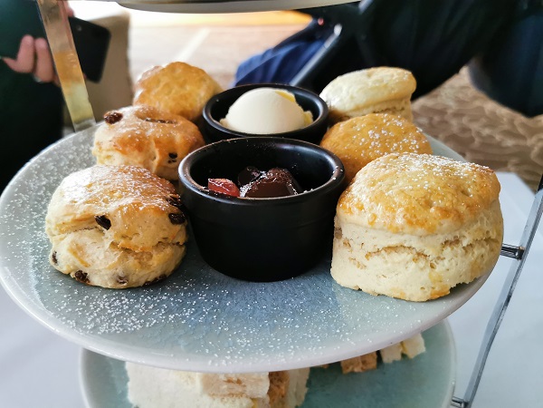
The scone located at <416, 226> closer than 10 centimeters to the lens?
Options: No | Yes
No
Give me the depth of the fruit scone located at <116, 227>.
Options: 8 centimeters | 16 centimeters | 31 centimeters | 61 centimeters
31 centimeters
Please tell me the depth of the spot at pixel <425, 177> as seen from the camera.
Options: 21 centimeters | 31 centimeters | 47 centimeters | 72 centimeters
31 centimeters
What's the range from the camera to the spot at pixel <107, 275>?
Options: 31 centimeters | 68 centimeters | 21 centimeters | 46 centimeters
31 centimeters
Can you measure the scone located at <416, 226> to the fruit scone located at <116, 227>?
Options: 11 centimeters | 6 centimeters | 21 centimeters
11 centimeters
